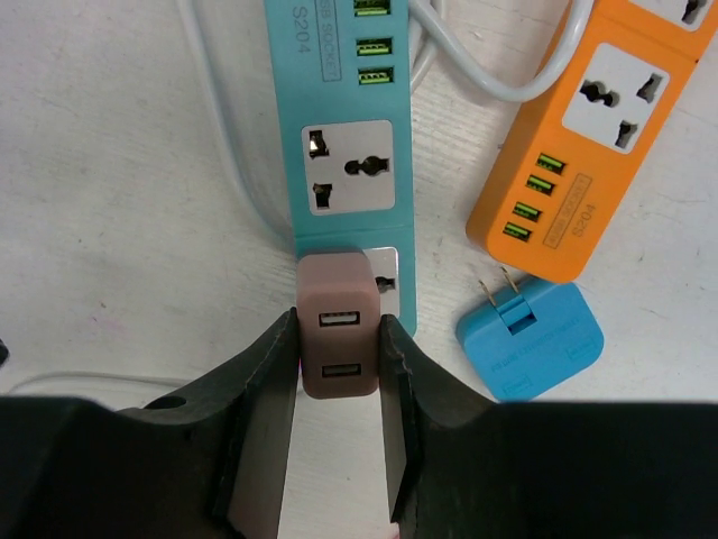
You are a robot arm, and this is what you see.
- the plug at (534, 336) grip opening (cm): 6.4
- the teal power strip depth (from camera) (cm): 15.2
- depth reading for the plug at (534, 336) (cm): 22.3
